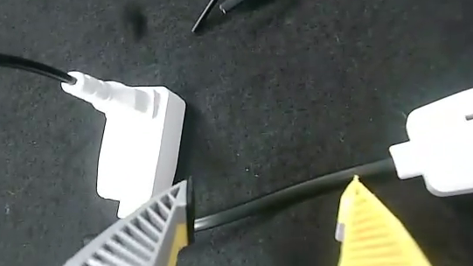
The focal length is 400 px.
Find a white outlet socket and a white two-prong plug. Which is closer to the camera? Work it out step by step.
White outlet socket: pixel (462, 145), depth ~ 11.9 cm
White two-prong plug: pixel (138, 147), depth ~ 16.1 cm
Comparison: 11.9 < 16.1
Answer: white outlet socket
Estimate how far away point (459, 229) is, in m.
0.13
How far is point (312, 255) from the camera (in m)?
0.14
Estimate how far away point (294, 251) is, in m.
0.15
